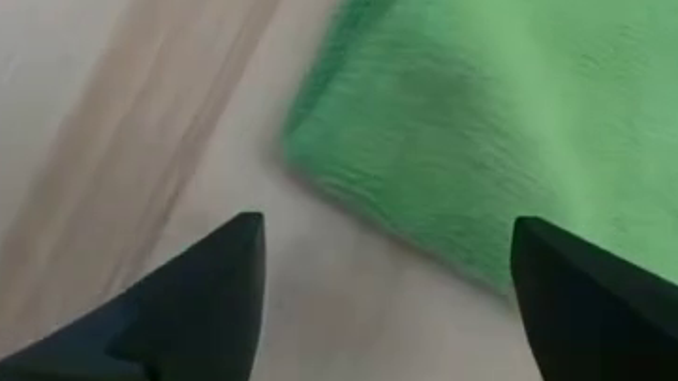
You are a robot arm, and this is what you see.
* **camera-to-point at (x=141, y=380) distance (mm):** 61
* **spatial distance the point at (x=141, y=380) to the point at (x=402, y=344) (mm):** 77
* **dist the point at (x=660, y=351) to the point at (x=526, y=273) (mm):** 31
* **the point at (x=327, y=74) depth from viewpoint (mm):** 124
